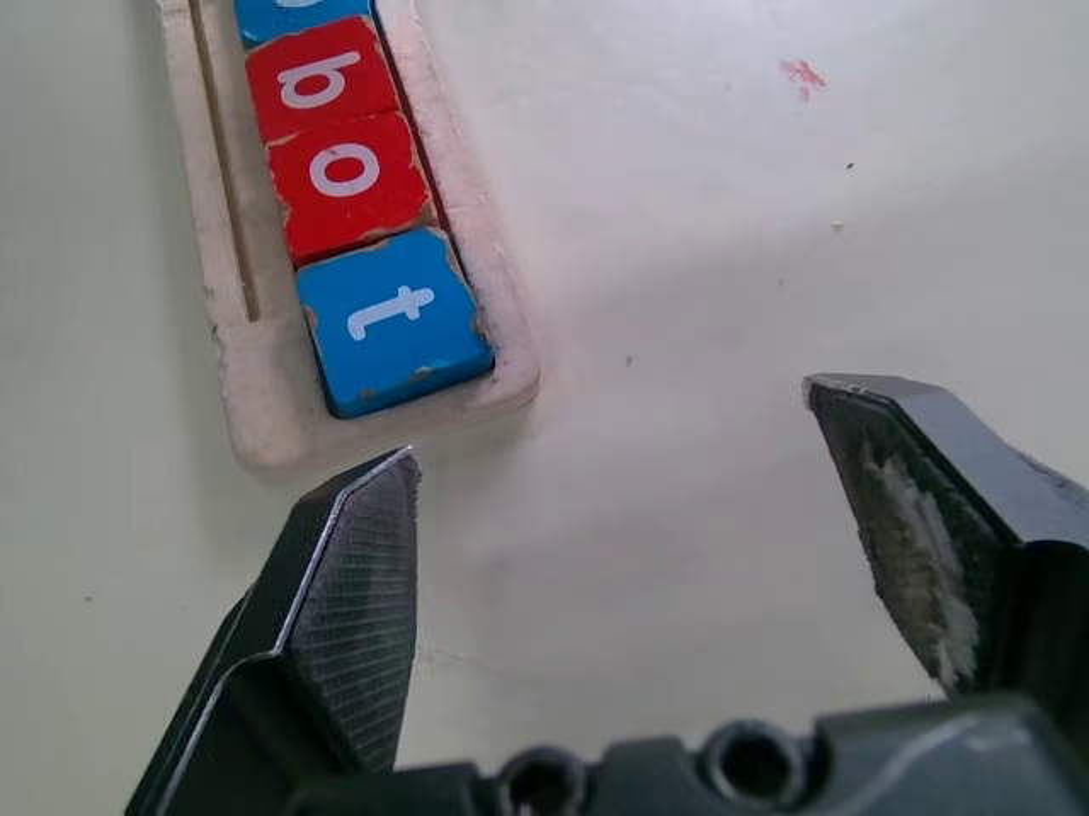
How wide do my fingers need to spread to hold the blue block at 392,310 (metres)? 0.030 m
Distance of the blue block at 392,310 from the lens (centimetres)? 12.7 cm
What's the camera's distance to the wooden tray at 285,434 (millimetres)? 125 mm
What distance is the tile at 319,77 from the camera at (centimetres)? 14.4 cm
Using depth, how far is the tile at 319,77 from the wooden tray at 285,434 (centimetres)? 7.9 cm
